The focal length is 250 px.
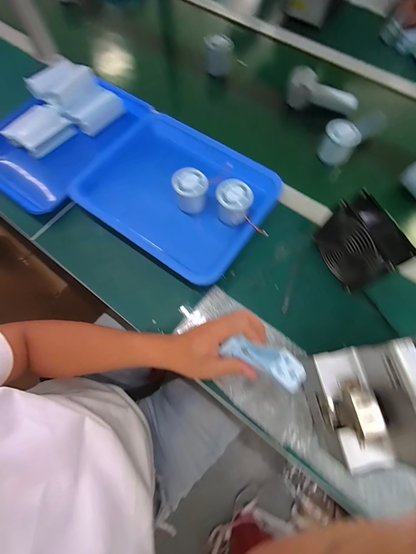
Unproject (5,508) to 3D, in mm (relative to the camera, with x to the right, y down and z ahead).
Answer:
(-152, 175, 187)

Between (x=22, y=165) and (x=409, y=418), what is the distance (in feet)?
2.54

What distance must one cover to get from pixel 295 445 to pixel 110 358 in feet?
0.92

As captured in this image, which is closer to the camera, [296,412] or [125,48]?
[296,412]

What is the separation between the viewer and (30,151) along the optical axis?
51.4 centimetres

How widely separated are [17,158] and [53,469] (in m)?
0.58

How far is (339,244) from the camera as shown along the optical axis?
15.30 inches

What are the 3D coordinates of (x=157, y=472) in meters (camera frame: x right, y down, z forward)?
(-0.089, 0.348, 0.440)

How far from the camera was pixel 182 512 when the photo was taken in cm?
94.5

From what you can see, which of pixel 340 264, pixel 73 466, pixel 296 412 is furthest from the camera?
pixel 340 264

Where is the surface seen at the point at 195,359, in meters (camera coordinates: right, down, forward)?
(-0.016, 0.107, 0.321)

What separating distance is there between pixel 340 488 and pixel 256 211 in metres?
0.42

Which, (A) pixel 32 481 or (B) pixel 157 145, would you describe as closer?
(A) pixel 32 481

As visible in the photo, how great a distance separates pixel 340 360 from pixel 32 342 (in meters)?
0.41

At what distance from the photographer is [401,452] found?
0.874 ft

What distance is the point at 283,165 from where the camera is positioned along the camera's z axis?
0.71m

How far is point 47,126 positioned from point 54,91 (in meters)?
0.08

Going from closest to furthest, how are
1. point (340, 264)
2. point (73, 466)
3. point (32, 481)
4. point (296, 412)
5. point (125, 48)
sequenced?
1. point (32, 481)
2. point (73, 466)
3. point (296, 412)
4. point (340, 264)
5. point (125, 48)

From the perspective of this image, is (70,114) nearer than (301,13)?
Yes

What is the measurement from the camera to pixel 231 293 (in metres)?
0.44

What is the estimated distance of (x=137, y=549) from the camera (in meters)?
0.25

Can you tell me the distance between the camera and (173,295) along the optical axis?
42.4 cm

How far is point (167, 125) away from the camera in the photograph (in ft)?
1.61
